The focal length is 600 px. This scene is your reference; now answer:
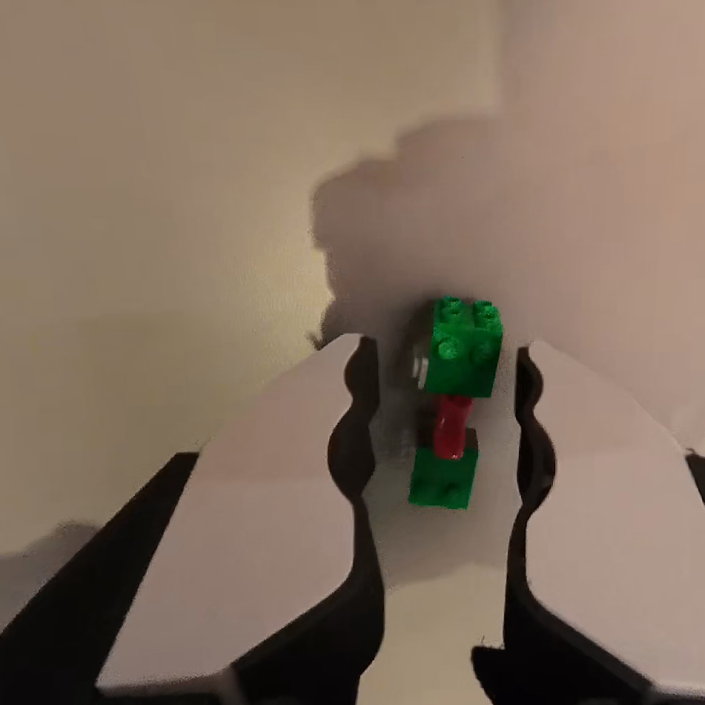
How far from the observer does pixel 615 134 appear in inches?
5.12

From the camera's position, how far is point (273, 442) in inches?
3.85

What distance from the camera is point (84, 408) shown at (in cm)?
18.2

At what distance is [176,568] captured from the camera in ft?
0.252

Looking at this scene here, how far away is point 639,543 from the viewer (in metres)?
0.072

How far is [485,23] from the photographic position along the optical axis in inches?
5.02

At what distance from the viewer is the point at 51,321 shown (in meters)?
0.172

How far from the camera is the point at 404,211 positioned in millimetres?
145

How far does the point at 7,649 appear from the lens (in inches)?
2.74

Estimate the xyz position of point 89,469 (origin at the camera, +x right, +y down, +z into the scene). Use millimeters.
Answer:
(-76, 36, 190)
